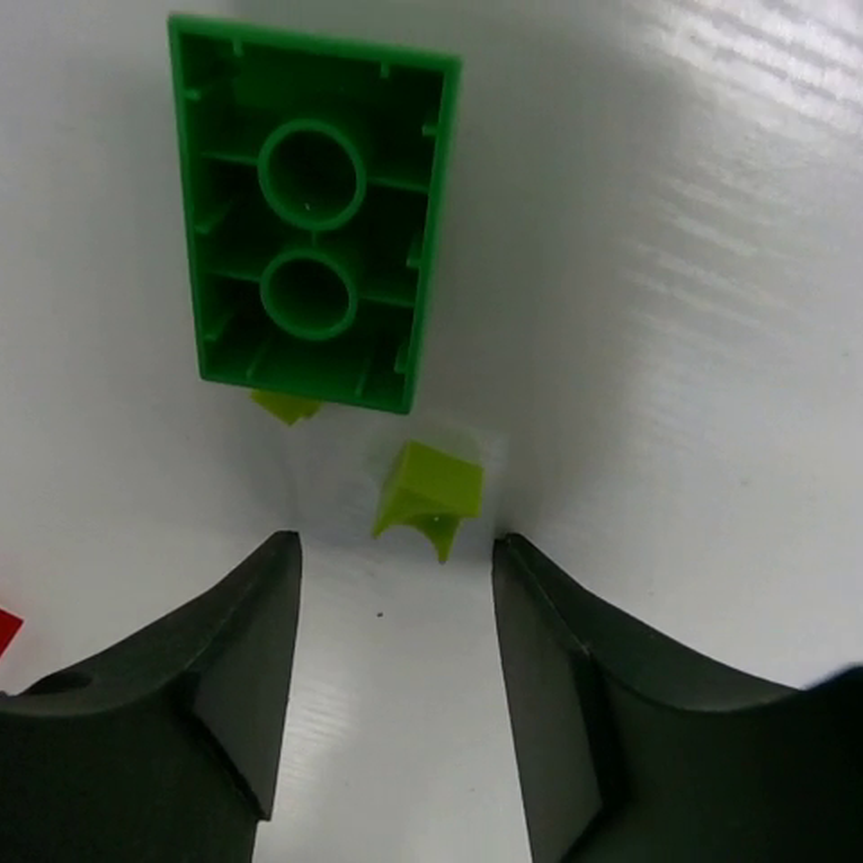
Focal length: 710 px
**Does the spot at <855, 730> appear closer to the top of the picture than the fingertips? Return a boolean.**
False

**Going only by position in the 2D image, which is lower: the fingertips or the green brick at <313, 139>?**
The fingertips

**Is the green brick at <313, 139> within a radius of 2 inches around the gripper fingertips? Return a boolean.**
False

